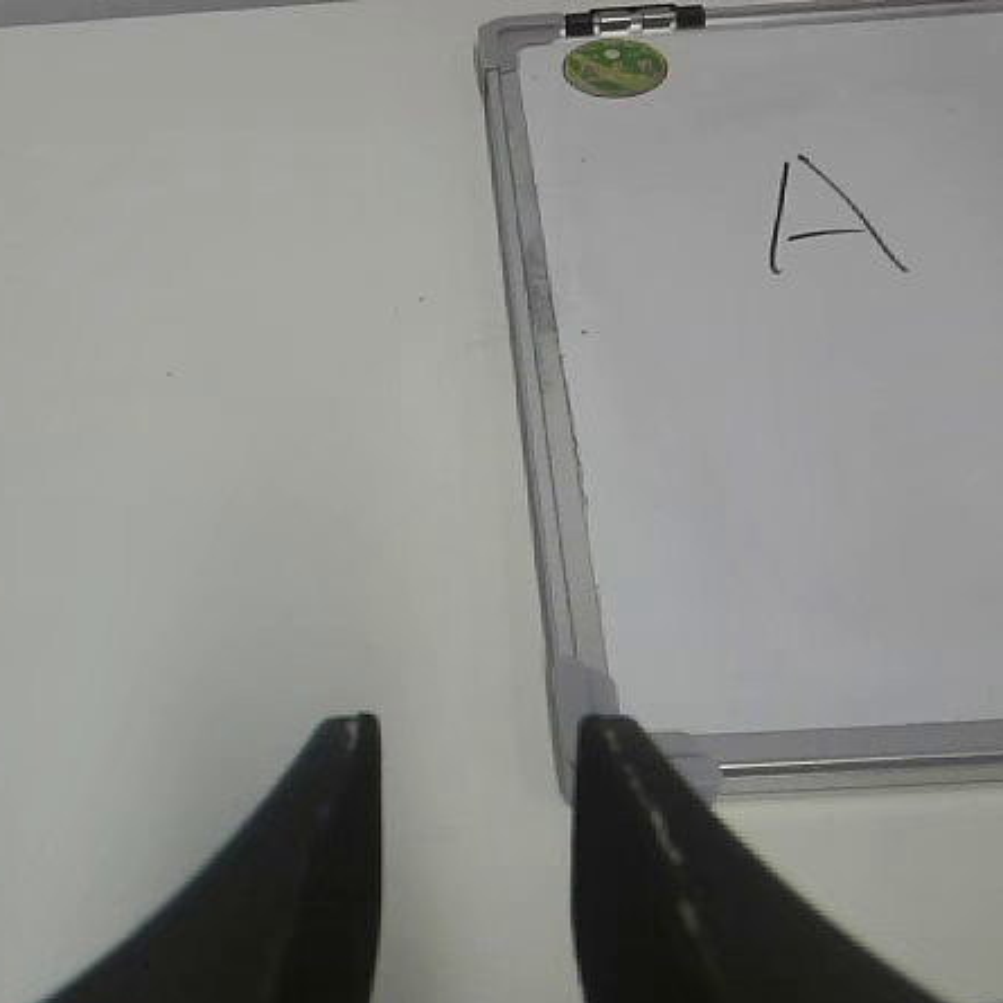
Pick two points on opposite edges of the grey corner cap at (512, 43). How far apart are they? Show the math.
Actual size ≈ 4.5 cm
Opposite edges: (477, 46), (556, 40)
Size in the image = √((556 - 477)² + (46 - 40)²) = 79 px
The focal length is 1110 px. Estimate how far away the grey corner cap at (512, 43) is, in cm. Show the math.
Depth = focal length · actual size / size in the image = 1110 · 4.5 / 79 = 63.2 cm
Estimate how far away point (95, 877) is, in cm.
35.0
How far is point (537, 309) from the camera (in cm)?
49.2
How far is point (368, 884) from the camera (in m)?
0.114
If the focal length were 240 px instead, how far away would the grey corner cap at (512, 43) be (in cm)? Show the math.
Depth = focal length · actual size / size in the image = 240 · 4.5 / 79 = 13.7 cm
